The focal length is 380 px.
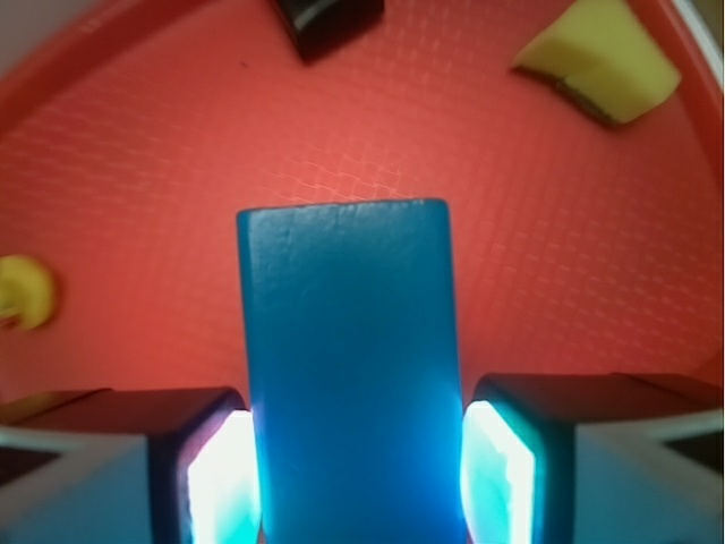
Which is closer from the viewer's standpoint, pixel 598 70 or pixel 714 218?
pixel 598 70

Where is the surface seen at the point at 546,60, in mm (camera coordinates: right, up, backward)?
(86, 92, -151)

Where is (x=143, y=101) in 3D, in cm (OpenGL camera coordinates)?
(-9.4, 8.2, -16.7)

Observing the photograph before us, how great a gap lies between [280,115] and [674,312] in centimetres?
21.2

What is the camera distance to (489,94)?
0.545ft

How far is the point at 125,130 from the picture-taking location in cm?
16.8

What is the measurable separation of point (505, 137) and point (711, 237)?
0.120 m

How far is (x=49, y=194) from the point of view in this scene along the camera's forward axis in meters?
0.169

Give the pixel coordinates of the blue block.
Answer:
(349, 375)

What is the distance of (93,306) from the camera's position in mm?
172

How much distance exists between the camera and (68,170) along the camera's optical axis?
169mm

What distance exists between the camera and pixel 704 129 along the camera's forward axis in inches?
6.48

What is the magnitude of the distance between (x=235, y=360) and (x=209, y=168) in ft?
0.293

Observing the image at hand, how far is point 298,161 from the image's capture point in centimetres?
16.8

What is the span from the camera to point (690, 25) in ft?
0.554

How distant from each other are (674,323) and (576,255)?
0.211 ft
